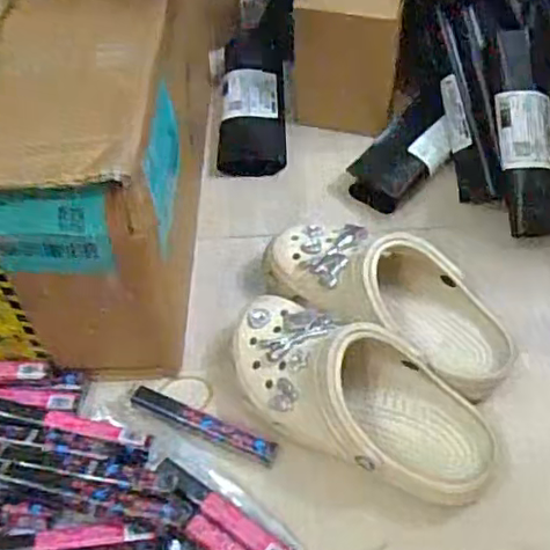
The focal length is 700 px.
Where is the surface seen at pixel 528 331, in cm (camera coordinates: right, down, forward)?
(22.8, 5.1, 61.3)

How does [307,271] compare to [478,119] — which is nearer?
[307,271]

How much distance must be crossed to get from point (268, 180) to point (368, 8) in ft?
0.668

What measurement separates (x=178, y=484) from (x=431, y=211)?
36.0 centimetres

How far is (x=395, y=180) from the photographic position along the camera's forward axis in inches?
27.36

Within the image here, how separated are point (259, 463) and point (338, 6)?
436 mm

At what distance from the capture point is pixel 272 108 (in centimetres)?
75.8

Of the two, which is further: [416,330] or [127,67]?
[416,330]

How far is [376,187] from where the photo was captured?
0.701 metres

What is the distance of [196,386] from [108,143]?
0.245m

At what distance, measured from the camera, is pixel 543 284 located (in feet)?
2.110

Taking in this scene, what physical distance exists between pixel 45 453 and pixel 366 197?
0.374m

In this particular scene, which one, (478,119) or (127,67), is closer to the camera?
(127,67)

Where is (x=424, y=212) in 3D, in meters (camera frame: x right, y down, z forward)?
(0.152, -0.063, 0.696)

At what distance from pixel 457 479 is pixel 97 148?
337 mm

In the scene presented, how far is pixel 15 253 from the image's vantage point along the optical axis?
47.5 cm

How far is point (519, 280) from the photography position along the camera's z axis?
2.118 feet

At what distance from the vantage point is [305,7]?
0.675 m

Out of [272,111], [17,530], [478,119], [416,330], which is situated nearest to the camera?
[17,530]

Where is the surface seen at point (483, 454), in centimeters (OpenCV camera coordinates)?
(15.5, 13.3, 51.5)

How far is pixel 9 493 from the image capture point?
499mm

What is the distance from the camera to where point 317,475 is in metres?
0.550

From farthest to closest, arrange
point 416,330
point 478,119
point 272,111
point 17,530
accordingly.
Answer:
1. point 272,111
2. point 478,119
3. point 416,330
4. point 17,530
